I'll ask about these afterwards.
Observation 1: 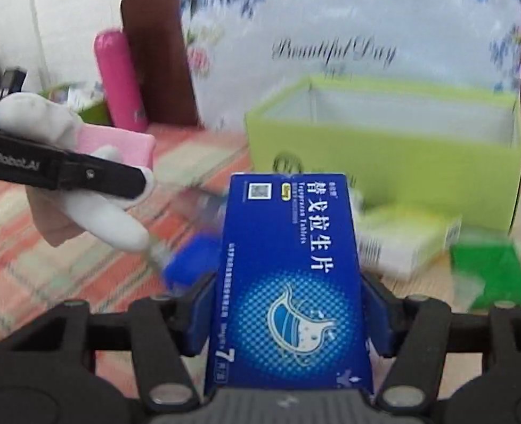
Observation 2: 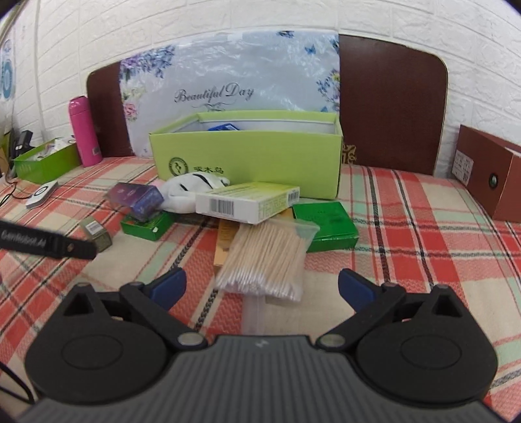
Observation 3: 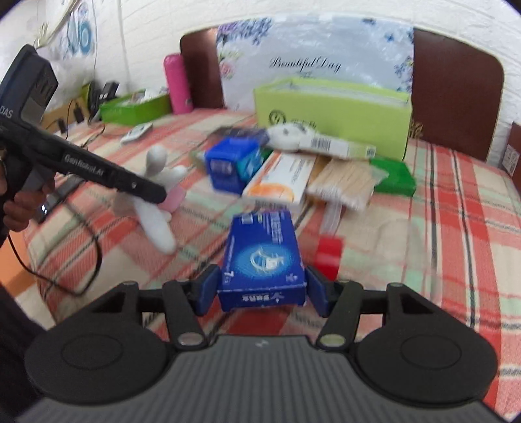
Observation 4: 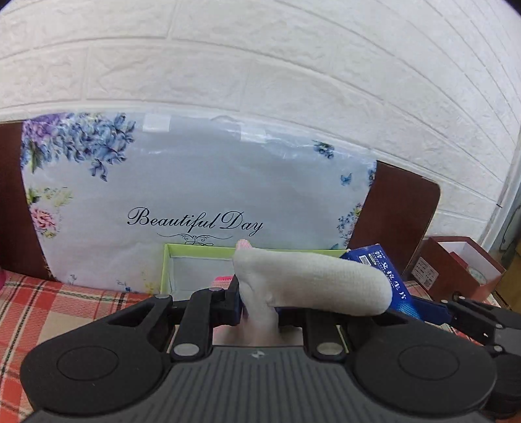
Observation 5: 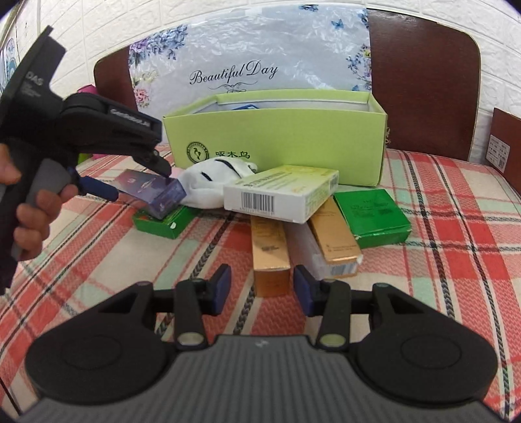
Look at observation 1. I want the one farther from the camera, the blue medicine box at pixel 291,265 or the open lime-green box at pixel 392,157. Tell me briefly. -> The open lime-green box is the more distant one.
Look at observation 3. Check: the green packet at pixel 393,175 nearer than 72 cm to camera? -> Yes
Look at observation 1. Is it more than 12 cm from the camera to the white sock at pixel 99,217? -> Yes
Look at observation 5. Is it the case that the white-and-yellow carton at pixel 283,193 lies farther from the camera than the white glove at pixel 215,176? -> No
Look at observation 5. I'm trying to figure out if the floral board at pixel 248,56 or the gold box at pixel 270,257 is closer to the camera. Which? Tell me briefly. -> The closer one is the gold box.
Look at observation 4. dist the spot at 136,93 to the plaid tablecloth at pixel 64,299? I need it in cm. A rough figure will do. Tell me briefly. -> ~31 cm
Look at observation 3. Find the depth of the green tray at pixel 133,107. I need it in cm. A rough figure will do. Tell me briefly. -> Looks like 58 cm.
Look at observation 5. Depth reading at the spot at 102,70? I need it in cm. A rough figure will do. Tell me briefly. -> Estimated at 44 cm.
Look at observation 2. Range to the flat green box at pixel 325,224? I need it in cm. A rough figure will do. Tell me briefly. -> The camera is 25 cm from the flat green box at pixel 325,224.
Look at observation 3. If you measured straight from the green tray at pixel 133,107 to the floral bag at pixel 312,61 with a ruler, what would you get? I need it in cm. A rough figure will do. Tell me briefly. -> Roughly 49 cm in a straight line.
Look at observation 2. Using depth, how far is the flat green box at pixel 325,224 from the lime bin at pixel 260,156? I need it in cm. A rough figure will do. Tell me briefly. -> Best guess: 12 cm.
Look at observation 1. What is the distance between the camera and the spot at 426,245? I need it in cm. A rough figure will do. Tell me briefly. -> Depth: 25 cm.
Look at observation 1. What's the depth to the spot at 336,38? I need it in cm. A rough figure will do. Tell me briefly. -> It's 46 cm away.
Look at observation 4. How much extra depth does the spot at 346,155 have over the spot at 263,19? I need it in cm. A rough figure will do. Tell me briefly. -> It's 9 cm deeper.
